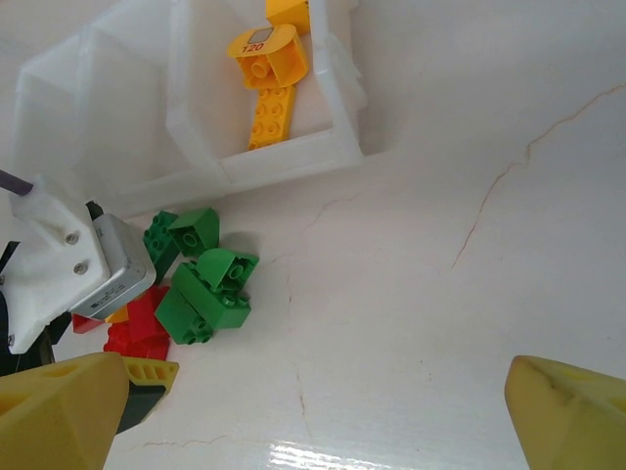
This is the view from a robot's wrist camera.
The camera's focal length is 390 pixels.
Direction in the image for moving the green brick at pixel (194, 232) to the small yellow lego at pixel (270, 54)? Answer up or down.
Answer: up
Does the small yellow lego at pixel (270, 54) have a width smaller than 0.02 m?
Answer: no
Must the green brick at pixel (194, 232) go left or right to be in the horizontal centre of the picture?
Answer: right
